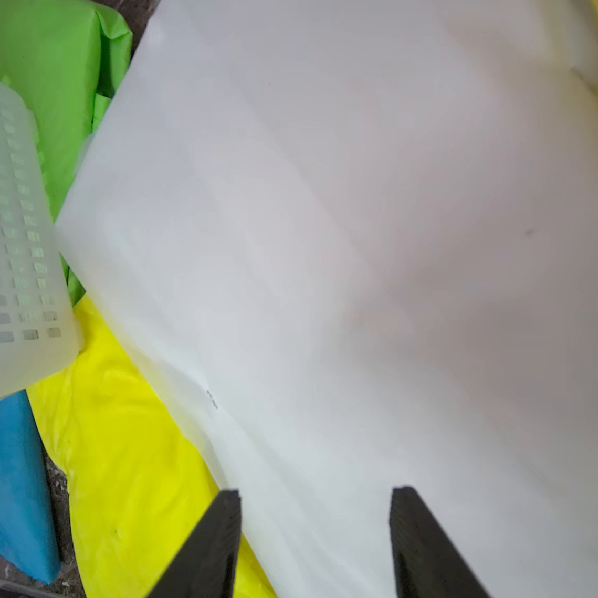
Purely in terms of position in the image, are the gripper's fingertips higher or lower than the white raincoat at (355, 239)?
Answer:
lower
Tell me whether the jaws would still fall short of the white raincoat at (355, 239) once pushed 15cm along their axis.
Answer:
no
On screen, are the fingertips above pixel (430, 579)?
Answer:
yes
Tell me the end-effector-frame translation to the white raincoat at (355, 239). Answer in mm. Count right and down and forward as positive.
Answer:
+17, -49, +75
